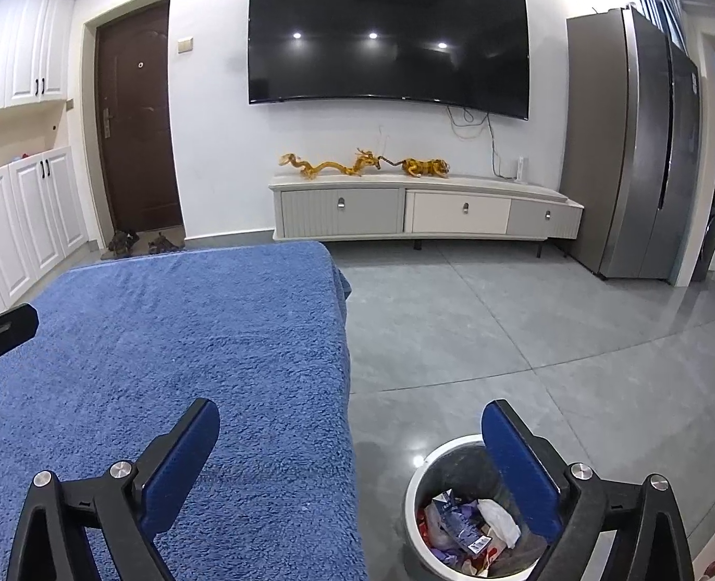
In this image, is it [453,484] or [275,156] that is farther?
[275,156]

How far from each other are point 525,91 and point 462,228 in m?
0.98

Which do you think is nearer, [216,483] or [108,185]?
[216,483]

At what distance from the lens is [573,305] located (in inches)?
50.70

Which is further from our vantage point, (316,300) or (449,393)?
(449,393)

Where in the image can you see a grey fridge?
[642,149]

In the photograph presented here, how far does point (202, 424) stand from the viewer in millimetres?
90

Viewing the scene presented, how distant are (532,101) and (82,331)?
228.3 centimetres

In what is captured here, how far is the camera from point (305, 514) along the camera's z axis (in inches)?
6.69

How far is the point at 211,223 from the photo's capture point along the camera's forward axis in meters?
1.74

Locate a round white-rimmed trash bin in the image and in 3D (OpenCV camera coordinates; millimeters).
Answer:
(470,514), at (195, 374, 424)

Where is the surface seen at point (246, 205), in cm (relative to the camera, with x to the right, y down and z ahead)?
(-62.4, -49.2, 171.1)

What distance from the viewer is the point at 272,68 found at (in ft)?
4.22

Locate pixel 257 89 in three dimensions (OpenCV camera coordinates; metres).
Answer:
(-0.492, -1.020, 1.331)

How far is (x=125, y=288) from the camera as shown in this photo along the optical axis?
1.399 feet

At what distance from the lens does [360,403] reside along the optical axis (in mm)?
834

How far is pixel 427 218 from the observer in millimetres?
1569

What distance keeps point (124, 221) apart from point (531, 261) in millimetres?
3087

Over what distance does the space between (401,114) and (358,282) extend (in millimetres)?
961
